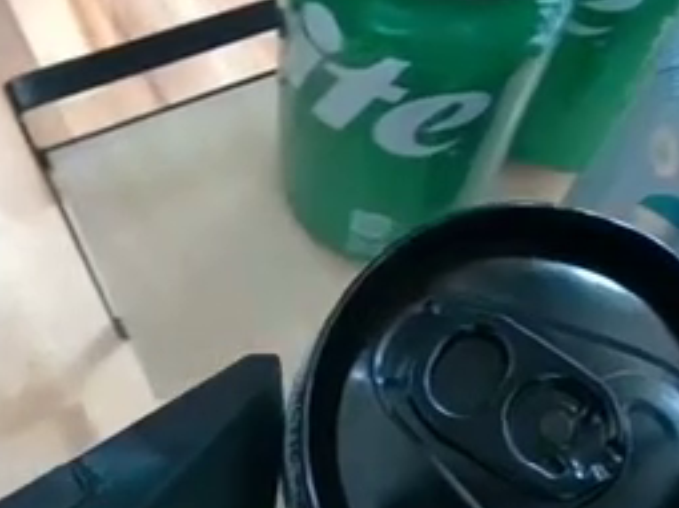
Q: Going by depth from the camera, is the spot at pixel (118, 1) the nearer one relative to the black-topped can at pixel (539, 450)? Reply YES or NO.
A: NO
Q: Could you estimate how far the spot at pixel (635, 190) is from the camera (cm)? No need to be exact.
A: Around 14 cm
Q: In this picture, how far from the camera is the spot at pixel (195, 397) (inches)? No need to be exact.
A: Around 4 in
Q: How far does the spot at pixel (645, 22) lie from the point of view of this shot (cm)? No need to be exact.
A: Around 21 cm
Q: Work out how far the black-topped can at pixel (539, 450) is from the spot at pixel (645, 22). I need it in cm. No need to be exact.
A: Around 16 cm
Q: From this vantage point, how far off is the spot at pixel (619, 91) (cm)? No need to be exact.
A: Around 24 cm
